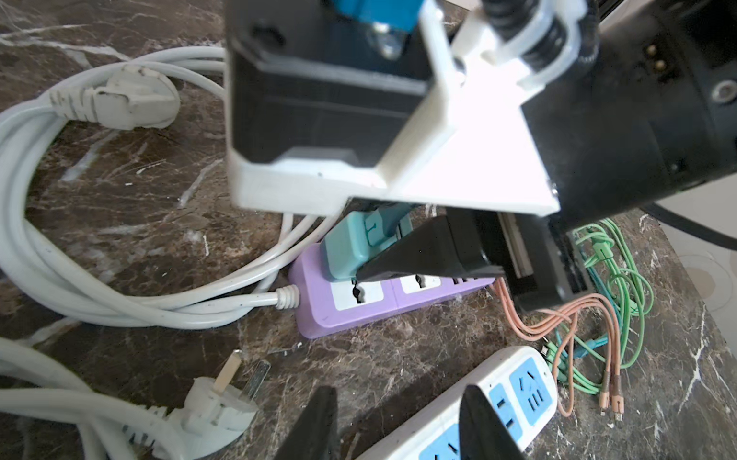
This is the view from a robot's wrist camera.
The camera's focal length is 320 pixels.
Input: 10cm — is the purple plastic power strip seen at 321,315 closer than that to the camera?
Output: no
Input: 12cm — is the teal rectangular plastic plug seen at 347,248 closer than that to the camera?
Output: no
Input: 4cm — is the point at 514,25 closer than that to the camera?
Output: no
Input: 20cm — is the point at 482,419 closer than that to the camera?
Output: yes
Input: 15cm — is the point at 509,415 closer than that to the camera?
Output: no
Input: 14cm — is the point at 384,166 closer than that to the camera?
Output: yes
